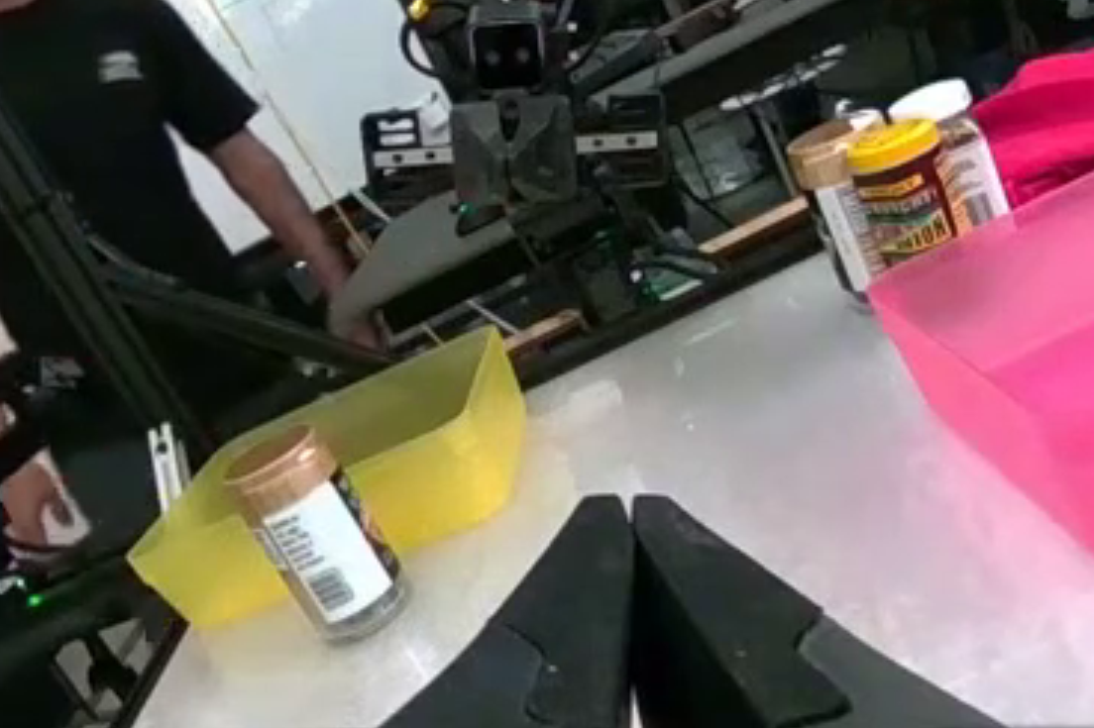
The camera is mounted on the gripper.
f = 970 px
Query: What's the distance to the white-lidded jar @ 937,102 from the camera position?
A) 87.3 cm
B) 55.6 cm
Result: B
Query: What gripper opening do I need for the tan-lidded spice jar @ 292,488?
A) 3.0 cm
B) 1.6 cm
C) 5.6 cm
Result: C
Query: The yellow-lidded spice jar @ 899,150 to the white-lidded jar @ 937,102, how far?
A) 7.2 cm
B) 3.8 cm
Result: A
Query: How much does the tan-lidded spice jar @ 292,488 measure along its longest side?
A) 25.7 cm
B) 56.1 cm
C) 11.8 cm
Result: C
